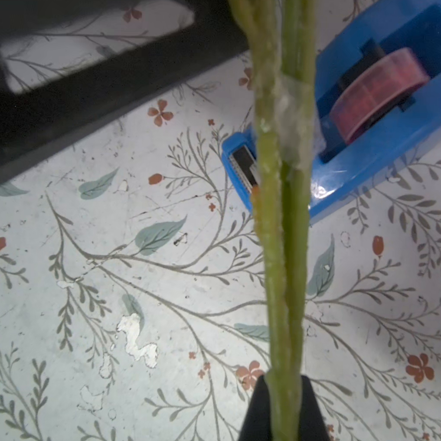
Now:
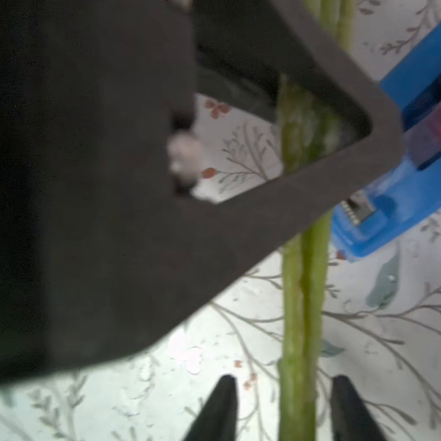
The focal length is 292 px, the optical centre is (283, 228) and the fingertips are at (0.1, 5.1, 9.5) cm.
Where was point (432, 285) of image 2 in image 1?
[363, 272]
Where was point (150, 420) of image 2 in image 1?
[113, 413]
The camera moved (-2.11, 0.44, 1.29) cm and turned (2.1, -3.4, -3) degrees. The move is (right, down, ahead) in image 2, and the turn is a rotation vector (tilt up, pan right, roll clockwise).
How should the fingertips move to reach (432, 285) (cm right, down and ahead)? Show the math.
Match in image 1: (363, 272)
Lens distortion: small
Without the rotation = (363, 272) rotated by (-2.1, 3.4, 3) degrees = (380, 289)
Parallax in x = 380 - 432 = -52 px
Pixels from centre = 380 - 283 = 97 px
Depth = (focal length · move right - pixels from centre · move ahead) / parallax = (292 · (-2.11) - 97 · 1.29) / (-52) = (-616.12 - 125.13) / (-52) = -741.25 / (-52) = 14.3 cm
Right of the camera ≈ 7.4 cm
Down from the camera ≈ 2.6 cm
From the fingertips = (right, down, depth) - fingertips = (7.4, 2.6, 14.3) - (0.1, 5.1, 9.5) = (7.3, -2.5, 4.8) cm
Between the fingers? no
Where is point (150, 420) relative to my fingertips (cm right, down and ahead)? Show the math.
Match in image 1: (113, 413)
Lens distortion: small
Without the rotation = (113, 413) rotated by (-2.1, 3.4, 3) degrees = (122, 413)
Parallax in x = 122 - 150 = -28 px
Pixels from centre = 122 - 283 = -161 px
Depth = (focal length · move right - pixels from centre · move ahead) / parallax = (292 · (-2.11) - (-161) · 1.29) / (-28) = (-616.12 - (-207.69)) / (-28) = -408.43 / (-28) = 14.6 cm
Right of the camera ≈ -6.7 cm
Down from the camera ≈ 9.0 cm
From the fingertips = (right, down, depth) - fingertips = (-6.7, 9.0, 14.6) - (0.1, 5.1, 9.5) = (-6.8, 3.9, 5.1) cm
Between the fingers? no
